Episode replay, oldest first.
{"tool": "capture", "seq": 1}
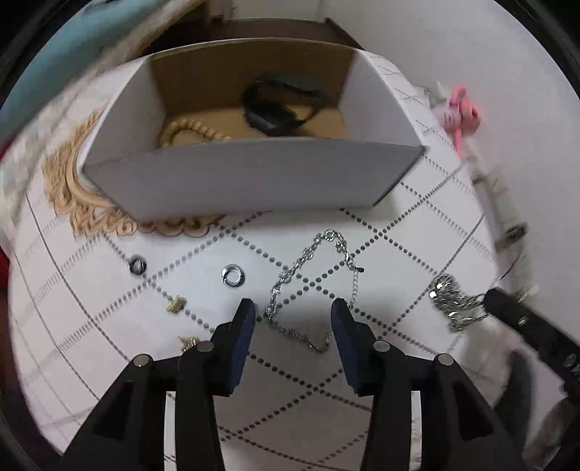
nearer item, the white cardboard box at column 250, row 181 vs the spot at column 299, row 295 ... the white cardboard box at column 250, row 181
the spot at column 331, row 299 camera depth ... 0.14 m
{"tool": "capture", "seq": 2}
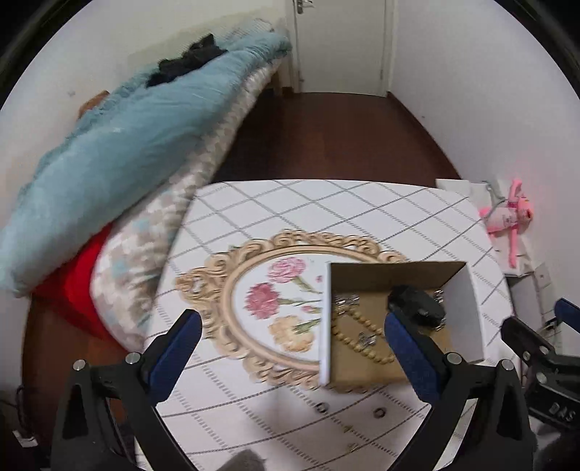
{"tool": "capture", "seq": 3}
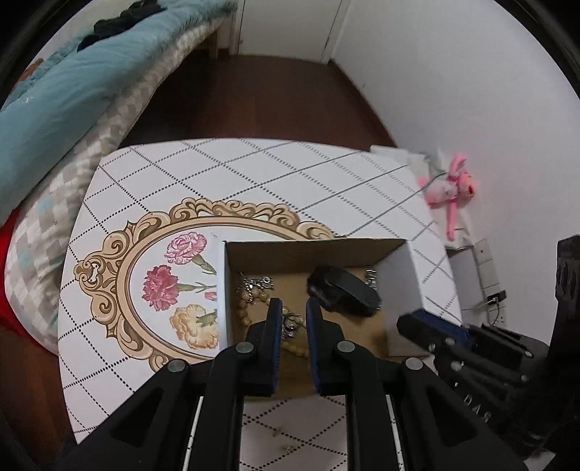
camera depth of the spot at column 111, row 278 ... 0.19 m
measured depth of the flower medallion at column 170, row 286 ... 0.21 m
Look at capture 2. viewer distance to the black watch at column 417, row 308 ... 0.20 m
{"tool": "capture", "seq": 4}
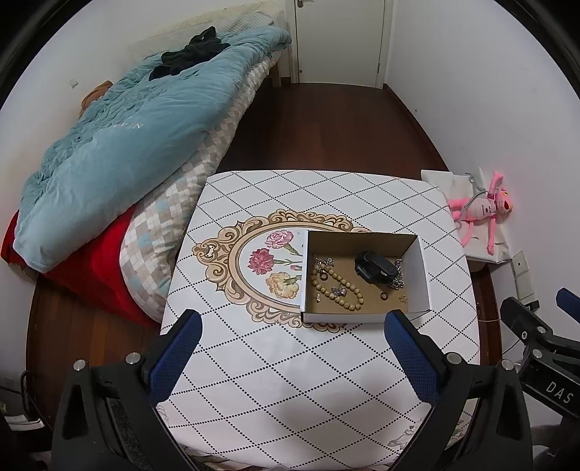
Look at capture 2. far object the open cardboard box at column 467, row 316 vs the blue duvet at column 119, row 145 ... the blue duvet
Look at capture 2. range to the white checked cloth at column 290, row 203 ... 0.36 m
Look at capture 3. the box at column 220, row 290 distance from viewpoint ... 0.15 m
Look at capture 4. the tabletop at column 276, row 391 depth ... 0.27 m
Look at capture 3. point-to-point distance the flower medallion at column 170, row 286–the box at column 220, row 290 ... 0.10 m
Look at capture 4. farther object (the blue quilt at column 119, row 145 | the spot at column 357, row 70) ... the spot at column 357, row 70
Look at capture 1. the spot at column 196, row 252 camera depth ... 0.13 m
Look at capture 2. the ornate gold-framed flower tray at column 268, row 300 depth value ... 0.27 m
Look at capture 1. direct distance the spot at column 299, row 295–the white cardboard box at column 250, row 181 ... 0.07 m
